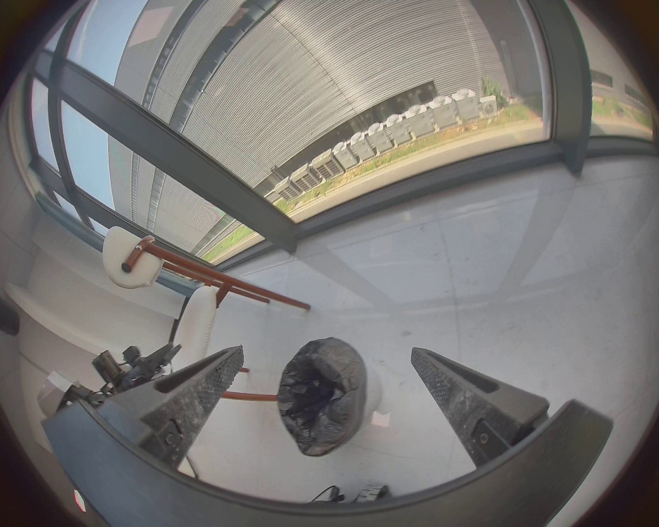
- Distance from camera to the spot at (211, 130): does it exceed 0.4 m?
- yes
